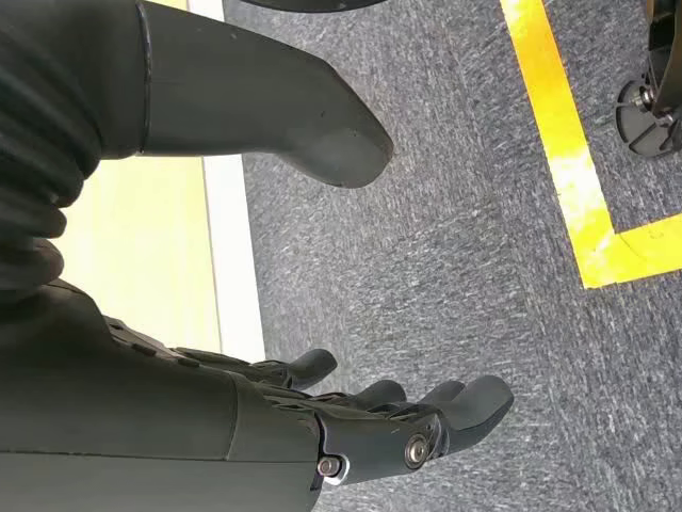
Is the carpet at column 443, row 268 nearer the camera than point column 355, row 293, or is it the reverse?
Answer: the carpet at column 443, row 268
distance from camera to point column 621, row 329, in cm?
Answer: about 56.7 cm
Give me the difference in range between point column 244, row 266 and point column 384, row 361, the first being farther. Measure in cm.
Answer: about 42.6 cm
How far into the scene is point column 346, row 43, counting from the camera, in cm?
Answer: about 100.3 cm
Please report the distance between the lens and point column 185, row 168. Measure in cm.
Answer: about 135.4 cm
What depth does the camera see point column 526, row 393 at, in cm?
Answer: about 68.1 cm
